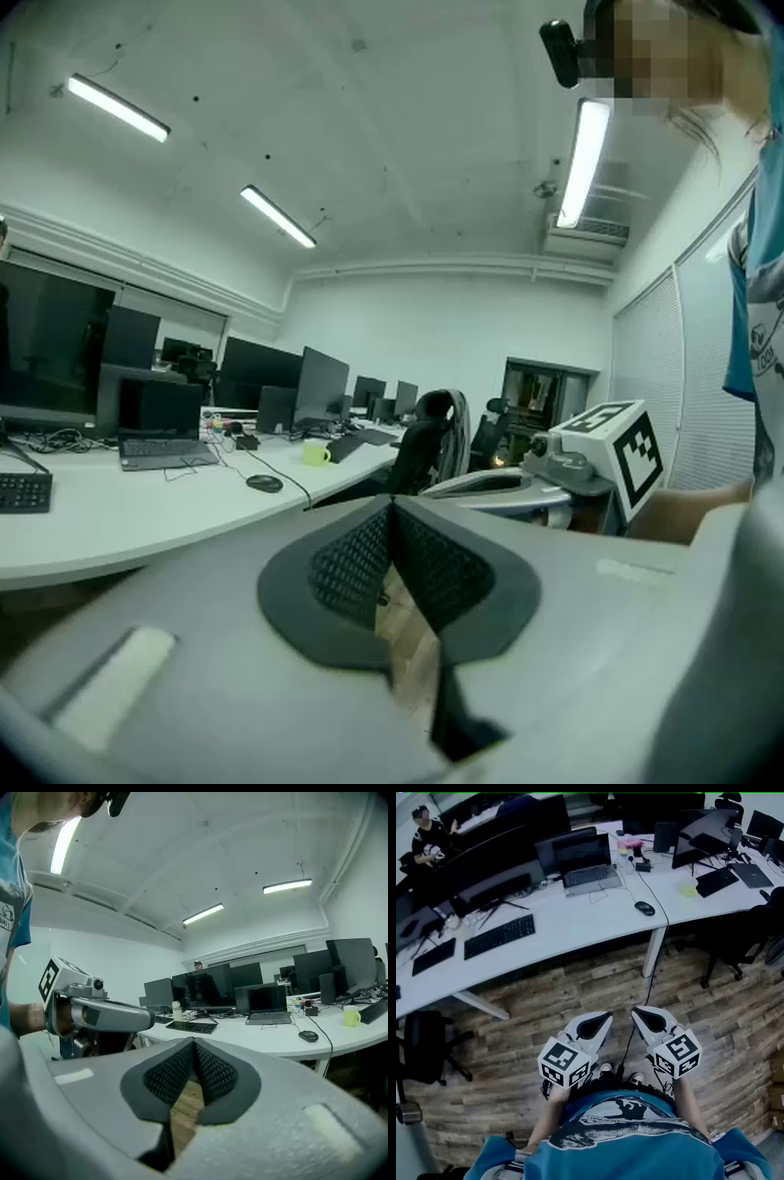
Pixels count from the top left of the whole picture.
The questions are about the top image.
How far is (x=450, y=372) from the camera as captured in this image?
279.3 centimetres

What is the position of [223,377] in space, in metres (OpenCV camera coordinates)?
(-0.834, -0.069, 0.987)

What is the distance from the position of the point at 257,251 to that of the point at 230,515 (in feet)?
13.424

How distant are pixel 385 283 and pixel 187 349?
2875 millimetres

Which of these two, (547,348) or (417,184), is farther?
(547,348)

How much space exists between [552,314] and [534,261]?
680 millimetres

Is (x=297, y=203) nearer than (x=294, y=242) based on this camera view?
Yes

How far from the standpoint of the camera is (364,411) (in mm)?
2325

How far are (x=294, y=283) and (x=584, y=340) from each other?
4617 millimetres

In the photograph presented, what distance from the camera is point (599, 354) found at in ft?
7.163

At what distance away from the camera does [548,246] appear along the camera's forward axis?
6.601 feet

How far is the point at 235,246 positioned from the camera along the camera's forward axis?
2.716 metres

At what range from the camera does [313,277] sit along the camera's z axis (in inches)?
142.49

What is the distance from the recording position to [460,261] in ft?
8.278

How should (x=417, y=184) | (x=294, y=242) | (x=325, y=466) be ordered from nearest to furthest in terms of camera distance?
1. (x=325, y=466)
2. (x=417, y=184)
3. (x=294, y=242)

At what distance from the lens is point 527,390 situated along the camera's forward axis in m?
2.709

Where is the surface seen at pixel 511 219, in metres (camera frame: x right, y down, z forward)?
(1.415, -2.044, 2.176)
